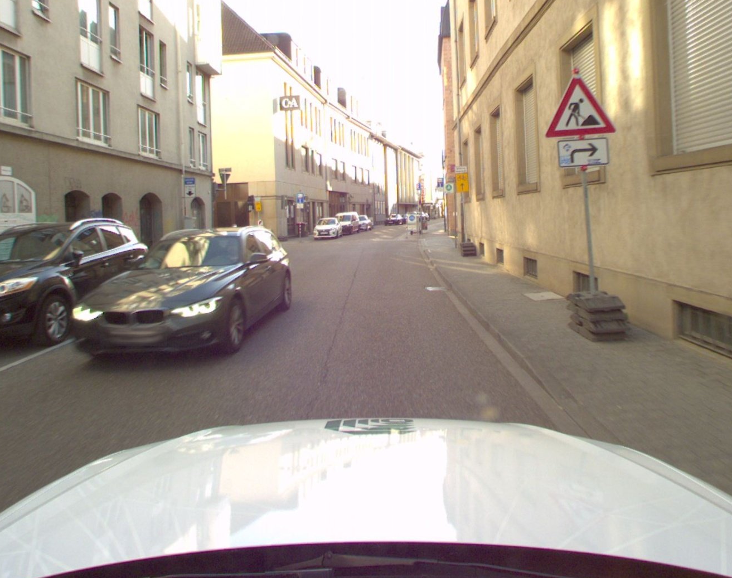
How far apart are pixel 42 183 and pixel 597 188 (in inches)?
453

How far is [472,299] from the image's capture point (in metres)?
9.42

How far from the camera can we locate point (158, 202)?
60.0 ft

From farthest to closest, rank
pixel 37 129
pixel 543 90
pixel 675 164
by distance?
pixel 37 129 > pixel 543 90 > pixel 675 164

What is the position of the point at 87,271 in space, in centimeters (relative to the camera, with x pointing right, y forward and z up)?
(-417, 808, 28)

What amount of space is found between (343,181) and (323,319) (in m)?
48.5

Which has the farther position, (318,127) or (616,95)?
(318,127)

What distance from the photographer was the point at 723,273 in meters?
4.87

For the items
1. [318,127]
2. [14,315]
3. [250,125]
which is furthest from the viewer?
[318,127]

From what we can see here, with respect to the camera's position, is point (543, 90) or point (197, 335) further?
point (543, 90)

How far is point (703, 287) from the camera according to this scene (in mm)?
5213

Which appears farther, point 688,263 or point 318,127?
point 318,127

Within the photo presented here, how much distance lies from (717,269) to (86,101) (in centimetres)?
1520

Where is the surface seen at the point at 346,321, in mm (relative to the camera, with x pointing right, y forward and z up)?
(-298, 8096, -452)

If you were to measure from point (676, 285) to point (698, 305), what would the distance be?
46 centimetres

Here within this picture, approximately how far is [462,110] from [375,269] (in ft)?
24.0

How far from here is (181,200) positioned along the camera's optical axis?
1997 centimetres

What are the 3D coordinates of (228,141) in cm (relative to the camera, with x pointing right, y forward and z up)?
(-917, 3479, 962)

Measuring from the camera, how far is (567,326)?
22.1ft

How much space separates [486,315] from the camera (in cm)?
794

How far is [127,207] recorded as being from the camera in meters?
15.9

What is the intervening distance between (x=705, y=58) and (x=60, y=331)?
8.36 metres

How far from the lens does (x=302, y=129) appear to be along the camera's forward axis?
135 ft
